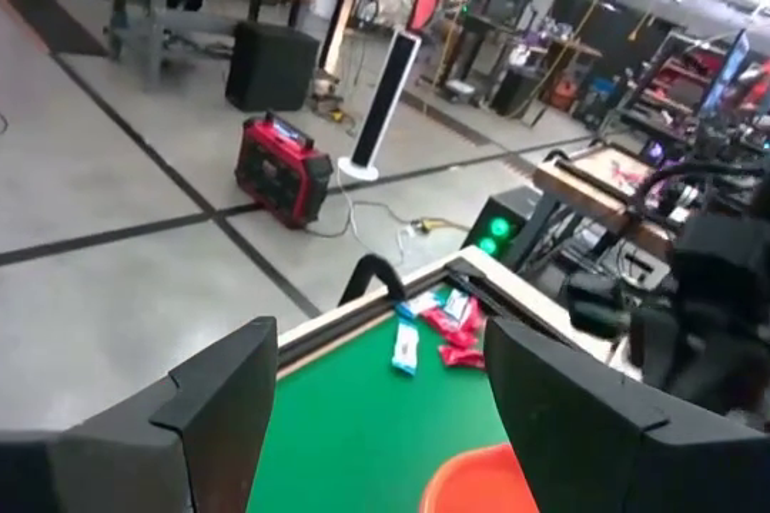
Prompt: Robot, how far forward along the gripper's axis is the orange bucket at [476, 485] from your fingertips? [centimeters] Return JSON.
Response: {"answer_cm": 18.7}

Prompt: I'm the arm. In my wrist camera, how far is the orange bucket at [476, 485] above or below where I'm pointing? [centimeters] Return JSON. Positive means up.
Response: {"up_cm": -23.9}

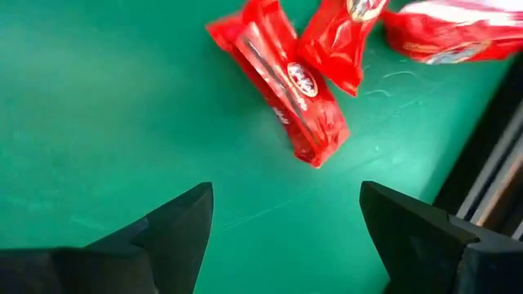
Prompt: Robot, how far forward along the gripper's axis is the long red bar wrapper at [331, 46] from your fingertips? [centimeters] Return JSON.
Response: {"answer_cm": 4.1}

Prompt: I'm the arm. In my wrist camera, how far is the long red bar wrapper at [331, 46] above or below where I'm pointing? [centimeters] Return JSON. Count up as positive.
Response: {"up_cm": 5.7}

